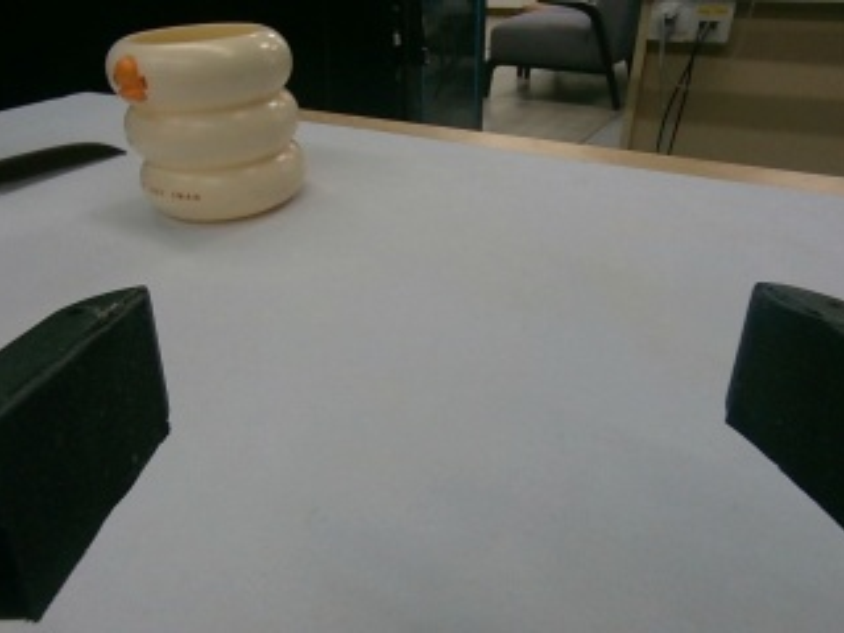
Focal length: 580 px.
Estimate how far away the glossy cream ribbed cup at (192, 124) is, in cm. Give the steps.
Actual span ≈ 9.9 cm
Edge pixels: (124, 132), (297, 112)
Apparent span = sqrt((297 - 124)^2 + (132 - 112)^2) = 174 px
Depth = focal length * actual span / apparent span = 580 * 9.9 / 174 = 33.0 cm
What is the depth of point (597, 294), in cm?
26.1
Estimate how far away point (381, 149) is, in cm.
46.0
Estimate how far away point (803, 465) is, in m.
0.079
